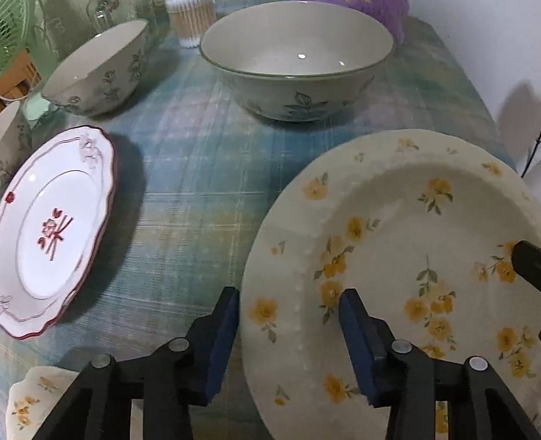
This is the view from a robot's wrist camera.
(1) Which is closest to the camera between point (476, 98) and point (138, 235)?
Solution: Point (138, 235), by the look of it.
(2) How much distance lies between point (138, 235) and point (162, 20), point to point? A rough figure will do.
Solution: My estimate is 369 millimeters.
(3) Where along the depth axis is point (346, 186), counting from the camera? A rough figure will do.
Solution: The camera is 129 millimeters from point (346, 186).
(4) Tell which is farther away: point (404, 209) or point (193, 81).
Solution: I think point (193, 81).
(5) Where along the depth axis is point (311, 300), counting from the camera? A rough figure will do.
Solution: Somewhere near 113 millimeters.
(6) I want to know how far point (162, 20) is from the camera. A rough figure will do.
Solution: About 316 millimeters.
